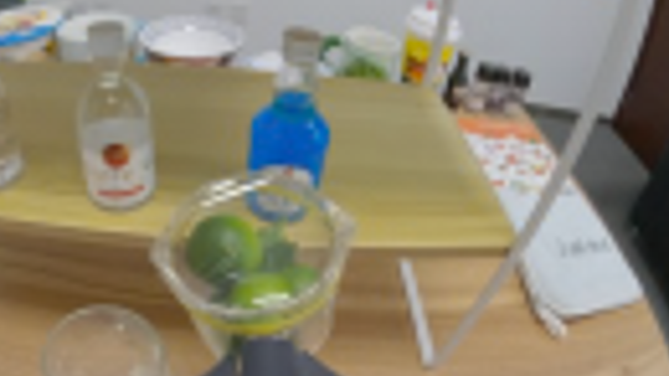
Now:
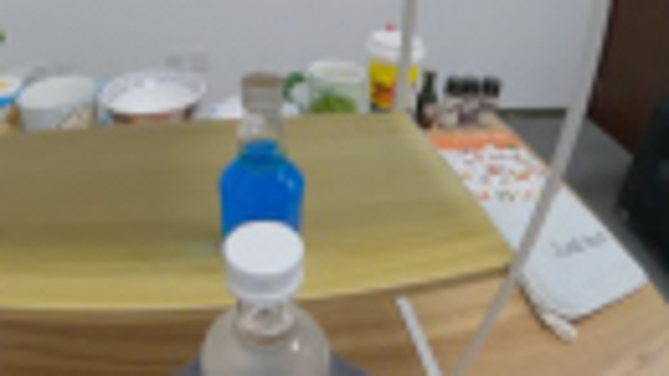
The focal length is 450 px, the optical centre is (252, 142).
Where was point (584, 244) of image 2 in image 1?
[587, 248]
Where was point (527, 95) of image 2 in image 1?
[554, 94]
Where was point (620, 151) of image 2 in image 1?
[639, 168]
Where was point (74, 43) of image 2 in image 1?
out of view
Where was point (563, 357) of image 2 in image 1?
[550, 353]
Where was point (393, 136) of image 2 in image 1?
[419, 109]
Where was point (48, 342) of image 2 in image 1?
[62, 266]
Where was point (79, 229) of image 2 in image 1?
hidden
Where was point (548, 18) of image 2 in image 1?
[588, 21]
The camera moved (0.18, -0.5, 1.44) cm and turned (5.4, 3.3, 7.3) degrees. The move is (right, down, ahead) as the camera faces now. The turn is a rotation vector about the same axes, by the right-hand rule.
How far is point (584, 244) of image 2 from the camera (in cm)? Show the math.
In image 1: (587, 248)
Lens distortion: too large to triangulate
Depth by eye ~ 41.1 cm
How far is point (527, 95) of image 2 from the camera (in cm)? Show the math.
In image 1: (554, 94)
Lens distortion: too large to triangulate
Depth by eye ~ 228.8 cm
